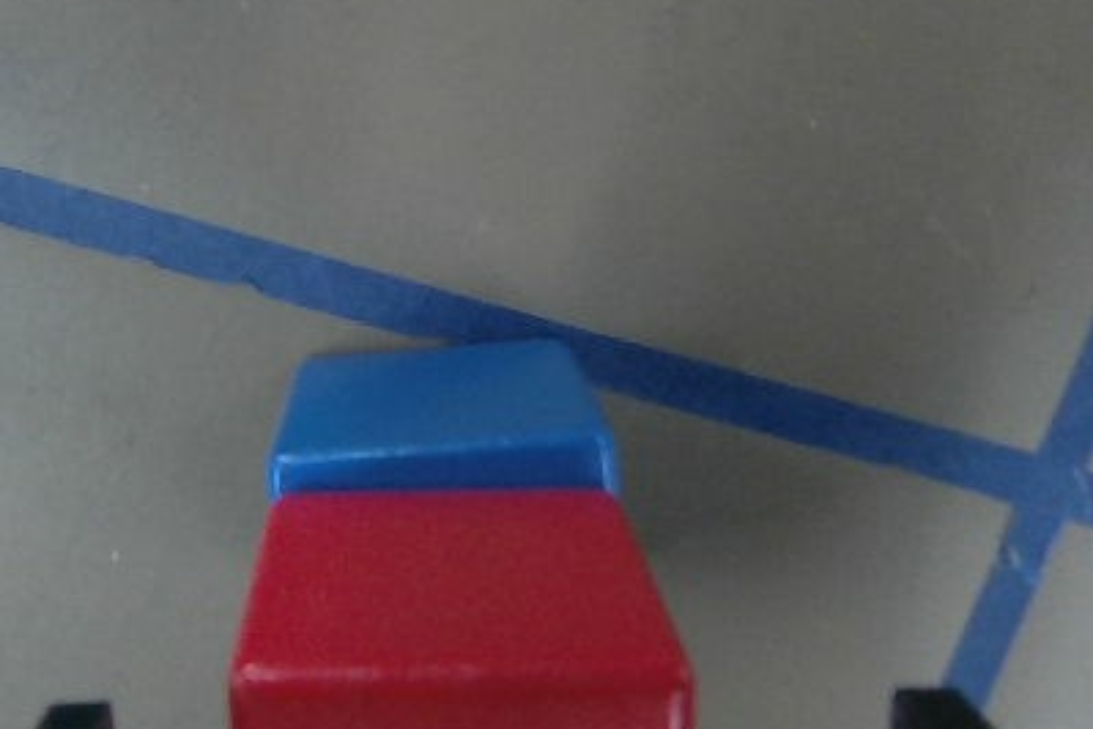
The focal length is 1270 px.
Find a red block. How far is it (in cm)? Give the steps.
Position in the image: (464, 702)
Edges: (231, 705), (691, 705)
Span in pixels = 691 - 231 = 460 px
Physical span ≈ 4.9 cm
Depth = focal length × physical span / span in pixels = 1270 × 4.9 / 460 = 13.5 cm
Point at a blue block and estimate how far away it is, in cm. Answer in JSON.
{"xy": [442, 426], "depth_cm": 18.7}
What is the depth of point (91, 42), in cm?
21.5
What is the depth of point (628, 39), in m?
0.21
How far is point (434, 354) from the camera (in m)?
0.22
